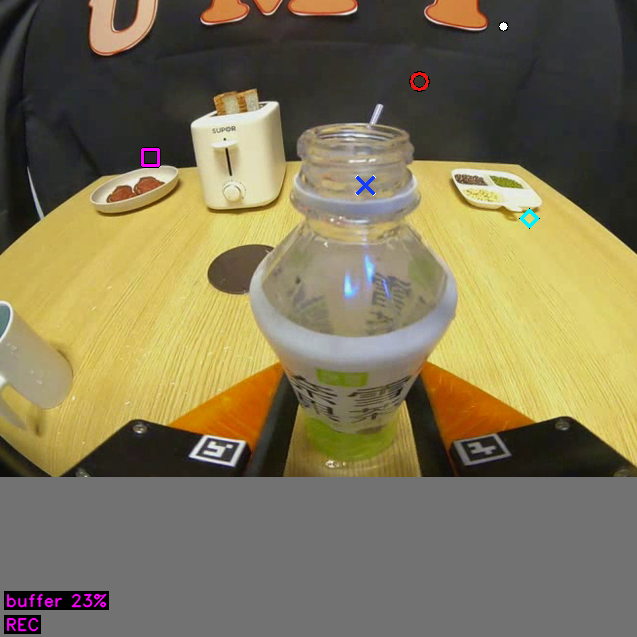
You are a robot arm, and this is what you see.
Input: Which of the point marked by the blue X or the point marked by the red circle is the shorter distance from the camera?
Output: point marked by the blue X
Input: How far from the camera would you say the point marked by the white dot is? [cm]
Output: 45.5
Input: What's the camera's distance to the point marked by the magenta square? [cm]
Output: 77.6
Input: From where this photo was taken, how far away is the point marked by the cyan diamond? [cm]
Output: 42.6
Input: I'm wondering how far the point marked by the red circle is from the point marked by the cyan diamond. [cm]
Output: 39.6
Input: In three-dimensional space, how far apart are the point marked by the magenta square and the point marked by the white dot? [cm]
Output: 96.1
